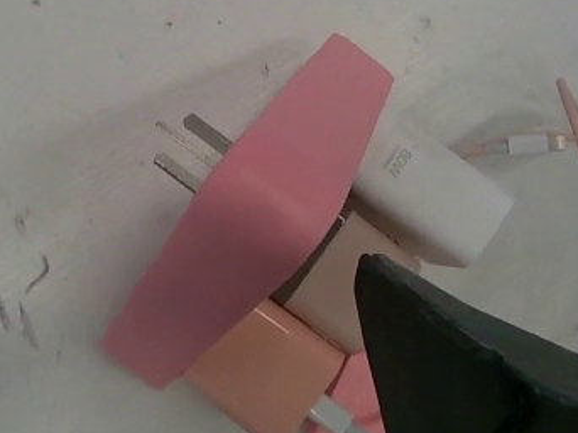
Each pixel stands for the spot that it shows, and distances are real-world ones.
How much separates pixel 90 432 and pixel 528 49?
0.808ft

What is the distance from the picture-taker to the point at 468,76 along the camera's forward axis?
295 mm

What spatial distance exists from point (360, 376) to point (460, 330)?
0.551 feet

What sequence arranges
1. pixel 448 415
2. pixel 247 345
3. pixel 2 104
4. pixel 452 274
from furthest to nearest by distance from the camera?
1. pixel 452 274
2. pixel 2 104
3. pixel 247 345
4. pixel 448 415

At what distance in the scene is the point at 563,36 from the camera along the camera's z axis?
304 mm

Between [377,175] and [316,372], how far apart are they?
0.070m

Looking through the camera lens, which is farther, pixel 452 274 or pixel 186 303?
pixel 452 274

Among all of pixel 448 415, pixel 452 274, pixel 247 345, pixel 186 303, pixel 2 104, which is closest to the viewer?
pixel 448 415

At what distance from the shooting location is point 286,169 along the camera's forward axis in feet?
0.527

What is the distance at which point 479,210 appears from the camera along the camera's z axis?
233mm

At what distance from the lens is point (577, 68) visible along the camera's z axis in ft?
1.001

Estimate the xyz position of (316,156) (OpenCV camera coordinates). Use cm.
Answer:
(0.7, -1.6, 17.1)

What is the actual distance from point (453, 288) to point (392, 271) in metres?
0.163

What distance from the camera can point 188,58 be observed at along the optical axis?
272mm

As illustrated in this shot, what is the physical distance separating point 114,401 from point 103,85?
0.128 meters

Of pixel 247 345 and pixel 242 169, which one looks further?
pixel 247 345

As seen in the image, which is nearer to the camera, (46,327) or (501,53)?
(46,327)

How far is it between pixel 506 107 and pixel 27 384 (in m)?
0.232

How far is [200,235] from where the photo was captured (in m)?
0.164

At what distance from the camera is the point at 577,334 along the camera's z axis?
0.983 ft

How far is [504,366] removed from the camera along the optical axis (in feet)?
0.298

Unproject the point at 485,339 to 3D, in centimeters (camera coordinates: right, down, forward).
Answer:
(2.8, 1.7, 10.1)

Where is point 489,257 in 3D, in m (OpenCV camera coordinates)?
(0.083, 0.017, 0.294)
